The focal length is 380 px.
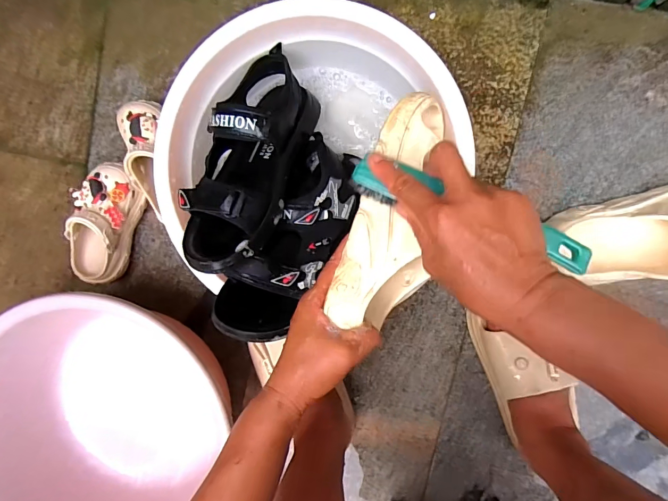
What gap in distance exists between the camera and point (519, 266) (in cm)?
26.6

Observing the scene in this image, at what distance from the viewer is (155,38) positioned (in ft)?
1.78

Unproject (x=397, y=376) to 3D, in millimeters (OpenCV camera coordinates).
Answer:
(93, 186, 565)

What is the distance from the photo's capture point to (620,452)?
53.7cm

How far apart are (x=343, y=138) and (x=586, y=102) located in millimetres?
318

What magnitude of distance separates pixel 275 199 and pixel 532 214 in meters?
0.26

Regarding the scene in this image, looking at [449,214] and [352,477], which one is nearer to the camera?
[449,214]

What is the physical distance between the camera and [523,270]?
266mm

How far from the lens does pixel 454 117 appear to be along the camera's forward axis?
404 mm

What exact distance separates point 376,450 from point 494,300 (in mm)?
411

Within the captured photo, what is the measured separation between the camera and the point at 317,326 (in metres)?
0.34

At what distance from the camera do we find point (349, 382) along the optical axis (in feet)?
1.88

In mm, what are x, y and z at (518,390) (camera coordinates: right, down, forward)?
(229, 173, 473)

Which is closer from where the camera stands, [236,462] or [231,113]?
[236,462]

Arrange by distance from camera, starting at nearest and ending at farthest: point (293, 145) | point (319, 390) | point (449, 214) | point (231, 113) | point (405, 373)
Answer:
point (449, 214) < point (319, 390) < point (231, 113) < point (293, 145) < point (405, 373)

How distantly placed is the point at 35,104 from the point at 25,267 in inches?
9.96

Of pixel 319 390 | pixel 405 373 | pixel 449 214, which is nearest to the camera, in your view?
pixel 449 214

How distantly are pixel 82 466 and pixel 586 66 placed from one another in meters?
0.94

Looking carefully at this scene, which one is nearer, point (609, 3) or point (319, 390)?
point (319, 390)

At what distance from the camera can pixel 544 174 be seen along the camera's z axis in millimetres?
514

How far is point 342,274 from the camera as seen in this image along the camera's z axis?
0.35 m

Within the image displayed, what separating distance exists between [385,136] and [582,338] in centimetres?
23.1

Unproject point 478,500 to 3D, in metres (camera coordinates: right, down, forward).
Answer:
(0.215, 0.371, 0.567)
